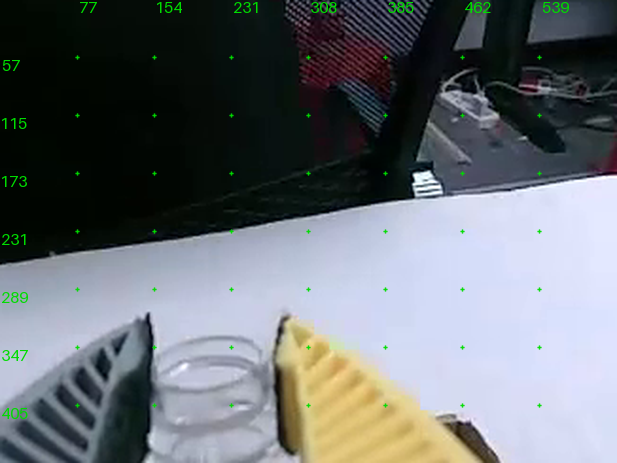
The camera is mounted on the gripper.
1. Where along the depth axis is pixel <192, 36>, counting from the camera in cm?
The depth is 65.3cm.
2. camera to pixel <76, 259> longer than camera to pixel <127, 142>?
no
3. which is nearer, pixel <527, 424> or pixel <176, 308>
Pixel <527, 424> is nearer the lens.
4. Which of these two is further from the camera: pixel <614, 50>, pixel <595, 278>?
Pixel <614, 50>.
